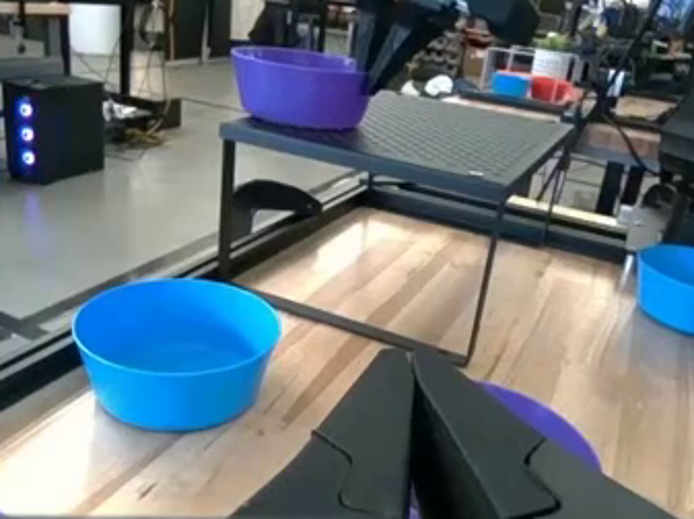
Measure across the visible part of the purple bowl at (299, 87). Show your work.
Actual size: about 9.8 cm
Edge pixels: (237, 79), (370, 98)
Size in pixels = sqrt((370 - 237)^2 + (98 - 79)^2) = 134 px
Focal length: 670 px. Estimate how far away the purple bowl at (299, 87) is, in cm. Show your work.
Distance from the camera = focal length * actual size / size in pixels = 670 * 9.8 / 134 = 49.0 cm
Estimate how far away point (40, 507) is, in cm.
30.1
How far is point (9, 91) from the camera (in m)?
2.722
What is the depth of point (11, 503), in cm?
30.1
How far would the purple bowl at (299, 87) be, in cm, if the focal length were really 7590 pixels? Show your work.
Distance from the camera = focal length * actual size / size in pixels = 7590 * 9.8 / 134 = 555.1 cm
